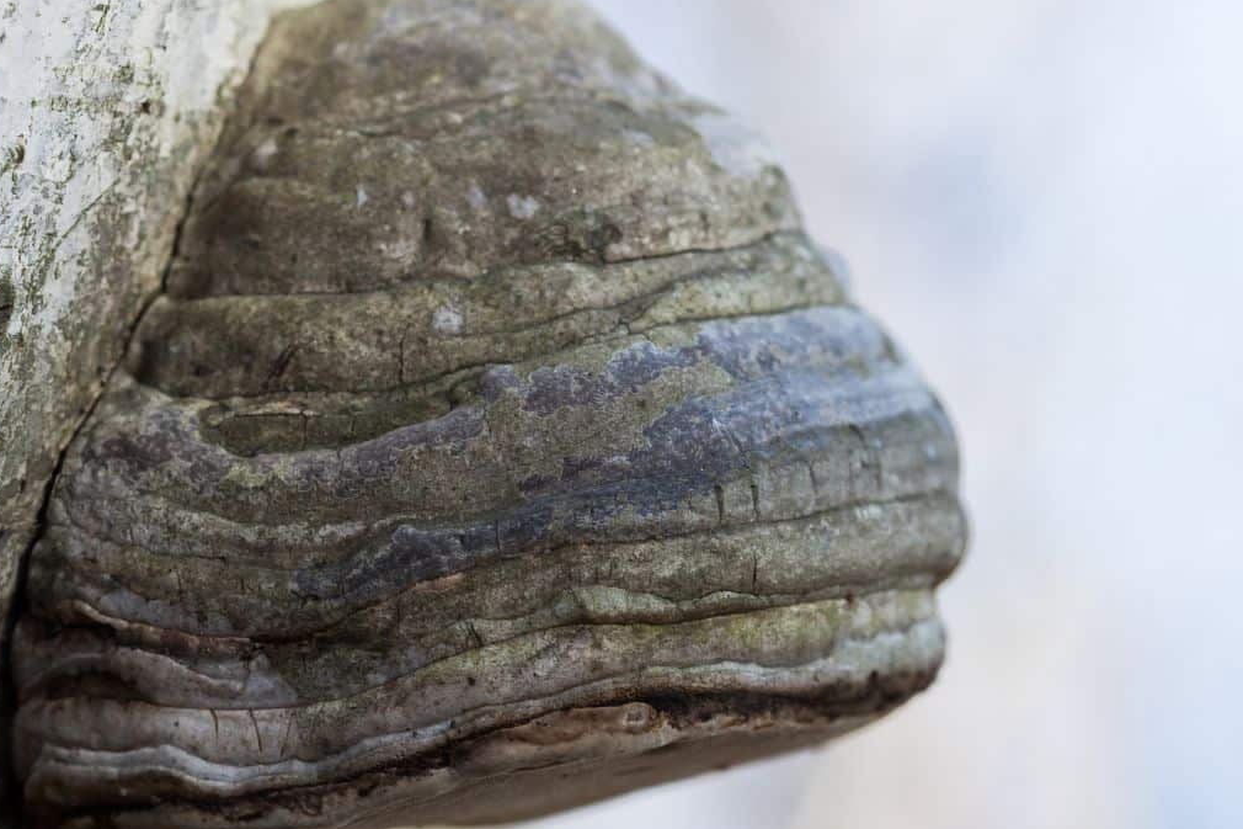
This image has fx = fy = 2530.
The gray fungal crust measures 5.1 inches across.
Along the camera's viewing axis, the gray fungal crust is 13.2 inches out.
